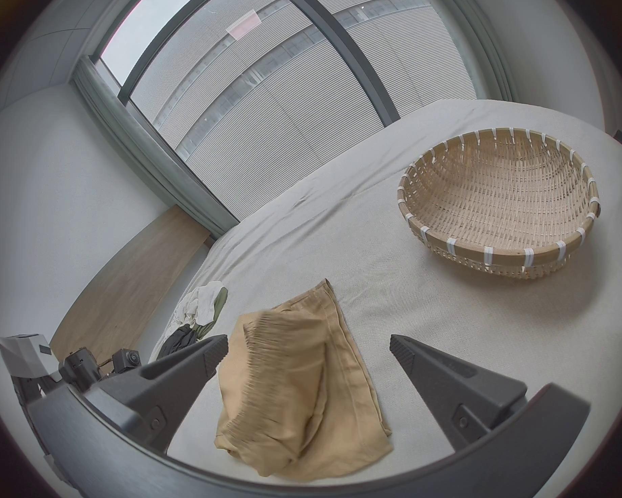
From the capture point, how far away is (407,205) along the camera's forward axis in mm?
238

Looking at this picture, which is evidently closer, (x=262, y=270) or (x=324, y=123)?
(x=262, y=270)

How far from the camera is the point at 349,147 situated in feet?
3.565

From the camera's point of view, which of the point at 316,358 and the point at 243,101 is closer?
the point at 316,358

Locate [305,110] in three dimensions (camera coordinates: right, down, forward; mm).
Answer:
(-31, -897, 961)

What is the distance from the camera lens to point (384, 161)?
0.519m

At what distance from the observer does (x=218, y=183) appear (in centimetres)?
124.5

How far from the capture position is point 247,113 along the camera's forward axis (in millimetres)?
961

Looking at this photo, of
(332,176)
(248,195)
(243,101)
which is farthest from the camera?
(248,195)

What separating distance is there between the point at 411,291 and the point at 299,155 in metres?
1.180

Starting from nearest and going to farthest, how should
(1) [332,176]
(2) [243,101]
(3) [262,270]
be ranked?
1. (3) [262,270]
2. (1) [332,176]
3. (2) [243,101]

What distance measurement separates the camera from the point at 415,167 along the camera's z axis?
24.6 cm

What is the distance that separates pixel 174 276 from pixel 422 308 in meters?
1.274

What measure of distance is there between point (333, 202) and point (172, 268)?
109.9cm

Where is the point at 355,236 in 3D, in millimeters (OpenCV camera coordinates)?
(90, -26, 349)

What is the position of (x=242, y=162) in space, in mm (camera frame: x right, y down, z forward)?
(-500, -635, 1155)

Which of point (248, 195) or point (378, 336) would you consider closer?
point (378, 336)

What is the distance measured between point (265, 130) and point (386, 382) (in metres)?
1.349

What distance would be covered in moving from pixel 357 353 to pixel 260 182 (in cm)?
129.3

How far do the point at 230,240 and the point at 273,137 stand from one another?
0.751 metres

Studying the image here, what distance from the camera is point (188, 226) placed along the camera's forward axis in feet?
3.954

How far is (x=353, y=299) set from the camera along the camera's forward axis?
24.9 cm

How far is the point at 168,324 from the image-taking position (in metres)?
0.754
